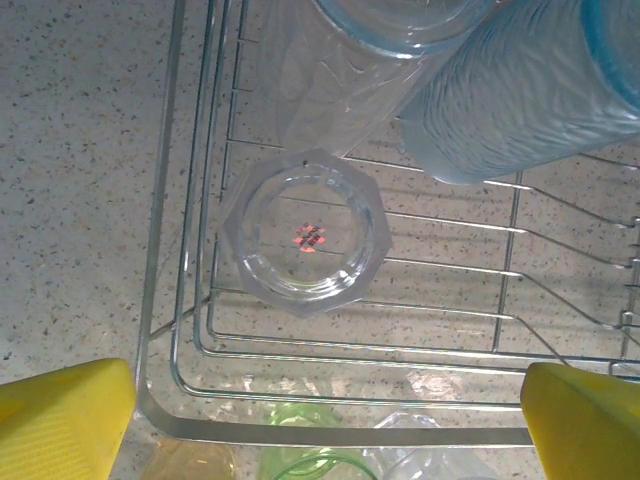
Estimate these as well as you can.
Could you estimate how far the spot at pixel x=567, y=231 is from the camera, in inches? Looks like 11.9 inches.
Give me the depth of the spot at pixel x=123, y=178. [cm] About 24.5 centimeters from the camera.
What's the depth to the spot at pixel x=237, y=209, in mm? I'd say 150 millimeters.
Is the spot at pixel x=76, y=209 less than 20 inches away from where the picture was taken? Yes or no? yes
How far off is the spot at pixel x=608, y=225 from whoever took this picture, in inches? That's 12.1 inches.
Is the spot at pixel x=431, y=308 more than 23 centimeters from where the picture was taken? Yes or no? yes
